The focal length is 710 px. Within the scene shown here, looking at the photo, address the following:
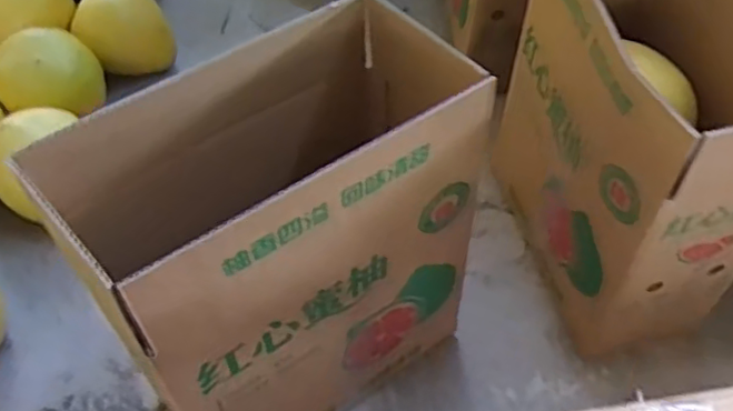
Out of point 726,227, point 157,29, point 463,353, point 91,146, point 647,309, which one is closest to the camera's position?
point 91,146

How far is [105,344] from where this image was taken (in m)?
0.809

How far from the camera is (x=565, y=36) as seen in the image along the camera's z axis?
2.183 ft

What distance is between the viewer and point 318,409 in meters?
0.702

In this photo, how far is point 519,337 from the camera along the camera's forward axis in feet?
2.677

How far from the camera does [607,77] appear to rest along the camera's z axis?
58.1 cm

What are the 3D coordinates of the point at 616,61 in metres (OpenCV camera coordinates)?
(0.200, -0.115, 0.563)

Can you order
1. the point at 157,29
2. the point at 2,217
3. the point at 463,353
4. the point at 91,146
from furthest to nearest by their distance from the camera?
the point at 157,29 > the point at 2,217 > the point at 463,353 > the point at 91,146

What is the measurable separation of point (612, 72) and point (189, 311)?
0.375m

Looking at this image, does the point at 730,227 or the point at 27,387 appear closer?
the point at 730,227

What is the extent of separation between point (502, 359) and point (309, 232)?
38.3 centimetres

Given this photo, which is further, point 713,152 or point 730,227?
point 730,227

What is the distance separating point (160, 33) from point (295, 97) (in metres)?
0.491

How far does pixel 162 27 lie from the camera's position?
3.401 ft

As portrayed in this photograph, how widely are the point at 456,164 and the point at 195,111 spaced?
20.9cm

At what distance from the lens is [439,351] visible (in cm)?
80.0

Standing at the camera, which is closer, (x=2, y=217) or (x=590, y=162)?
(x=590, y=162)

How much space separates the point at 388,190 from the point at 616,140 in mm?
207

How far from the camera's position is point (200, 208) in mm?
625

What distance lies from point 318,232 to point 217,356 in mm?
117

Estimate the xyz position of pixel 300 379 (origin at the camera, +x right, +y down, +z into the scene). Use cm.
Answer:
(-5.8, 15.5, 63.2)

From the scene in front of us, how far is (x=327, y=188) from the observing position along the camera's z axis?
19.30 inches

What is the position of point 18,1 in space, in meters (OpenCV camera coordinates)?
(-0.481, -0.282, 1.015)
